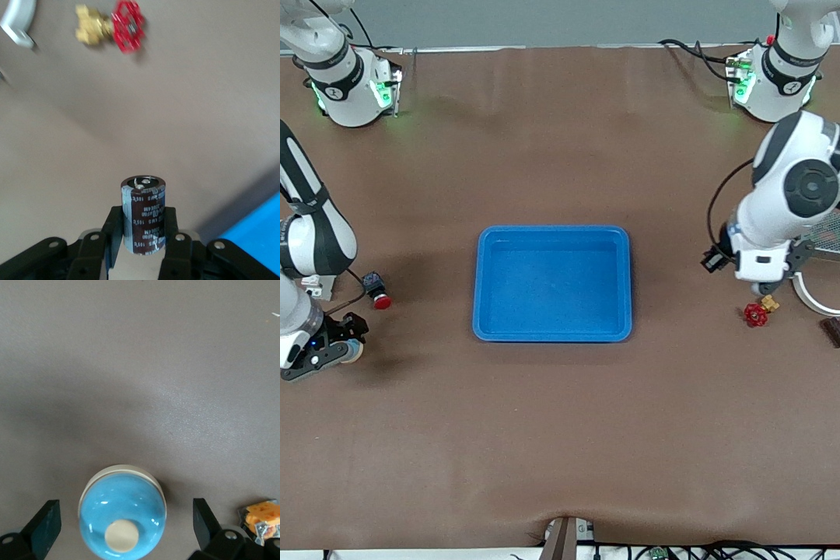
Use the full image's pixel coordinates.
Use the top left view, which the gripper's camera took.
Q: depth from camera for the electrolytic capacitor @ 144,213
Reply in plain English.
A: Depth: 14.5 centimetres.
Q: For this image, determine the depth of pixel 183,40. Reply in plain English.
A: I'd say 25.9 centimetres.
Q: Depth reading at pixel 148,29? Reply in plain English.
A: Looks like 26.2 centimetres.
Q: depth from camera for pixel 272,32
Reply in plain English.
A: Its depth is about 24.0 centimetres.
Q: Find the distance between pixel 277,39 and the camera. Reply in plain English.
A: I'd estimate 24.1 centimetres.
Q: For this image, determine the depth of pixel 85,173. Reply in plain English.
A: Maybe 33.0 centimetres.
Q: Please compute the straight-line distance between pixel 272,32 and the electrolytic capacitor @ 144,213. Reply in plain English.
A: Best guess: 24.0 centimetres.
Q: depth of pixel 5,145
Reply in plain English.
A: Estimated at 33.9 centimetres.
